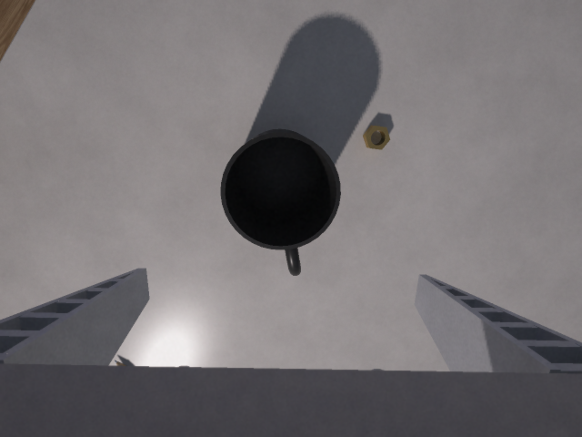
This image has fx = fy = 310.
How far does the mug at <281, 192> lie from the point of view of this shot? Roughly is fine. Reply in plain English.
28 centimetres or so.

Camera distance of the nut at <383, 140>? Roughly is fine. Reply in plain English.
It's roughly 27 centimetres from the lens.

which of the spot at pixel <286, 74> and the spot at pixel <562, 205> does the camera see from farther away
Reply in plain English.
the spot at pixel <562, 205>

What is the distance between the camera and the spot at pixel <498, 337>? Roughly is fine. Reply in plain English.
8 centimetres from the camera.

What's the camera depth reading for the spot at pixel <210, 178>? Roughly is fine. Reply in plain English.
28 centimetres from the camera.

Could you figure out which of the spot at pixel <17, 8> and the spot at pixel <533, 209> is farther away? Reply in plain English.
Probably the spot at pixel <17, 8>.

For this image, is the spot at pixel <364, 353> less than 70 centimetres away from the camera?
Yes

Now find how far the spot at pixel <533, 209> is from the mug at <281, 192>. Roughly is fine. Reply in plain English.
My estimate is 25 centimetres.

